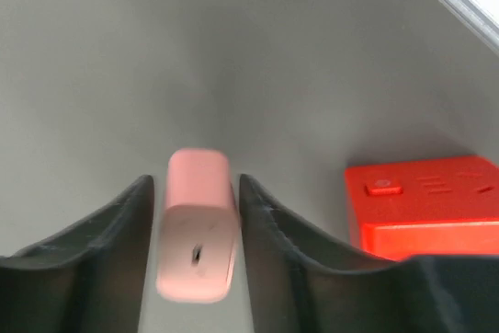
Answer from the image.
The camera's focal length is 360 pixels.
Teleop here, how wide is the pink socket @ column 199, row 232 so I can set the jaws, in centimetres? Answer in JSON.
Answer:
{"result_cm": 2.6}
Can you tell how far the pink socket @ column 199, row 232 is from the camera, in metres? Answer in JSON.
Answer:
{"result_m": 0.121}
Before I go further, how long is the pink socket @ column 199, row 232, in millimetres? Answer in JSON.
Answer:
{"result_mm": 58}
